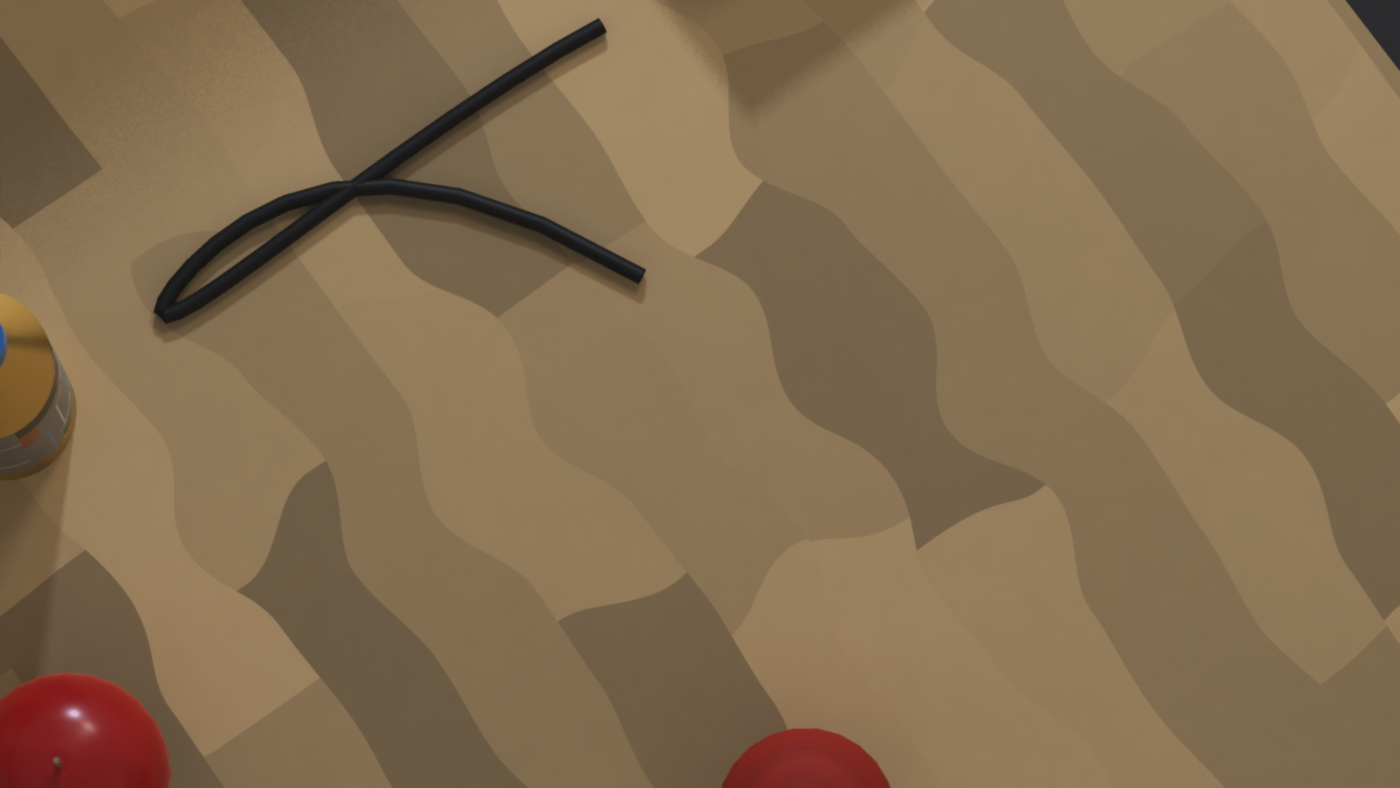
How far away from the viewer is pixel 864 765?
2349 mm

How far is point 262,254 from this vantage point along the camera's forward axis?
2431 millimetres

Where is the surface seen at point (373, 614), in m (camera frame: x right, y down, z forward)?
(-0.130, 0.088, 2.411)

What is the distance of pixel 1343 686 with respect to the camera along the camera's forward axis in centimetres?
240.8

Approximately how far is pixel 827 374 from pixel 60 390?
30.8cm

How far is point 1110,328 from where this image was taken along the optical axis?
2434mm

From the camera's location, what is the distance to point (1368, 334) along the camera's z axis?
2.43 m

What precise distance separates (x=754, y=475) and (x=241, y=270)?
0.726 feet

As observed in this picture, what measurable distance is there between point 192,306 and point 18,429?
122mm

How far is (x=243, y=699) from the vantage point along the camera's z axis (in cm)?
240.5

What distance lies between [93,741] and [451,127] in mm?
298

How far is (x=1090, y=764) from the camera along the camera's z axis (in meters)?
2.40

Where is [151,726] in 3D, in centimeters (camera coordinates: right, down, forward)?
(-21.3, 12.9, 235.3)

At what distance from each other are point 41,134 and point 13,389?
0.17 meters

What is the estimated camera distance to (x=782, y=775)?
2.34 meters

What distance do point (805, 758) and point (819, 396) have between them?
16.5 centimetres

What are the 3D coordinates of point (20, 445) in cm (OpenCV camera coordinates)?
(-26.4, 2.0, 236.0)

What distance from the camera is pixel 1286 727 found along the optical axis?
94.67 inches
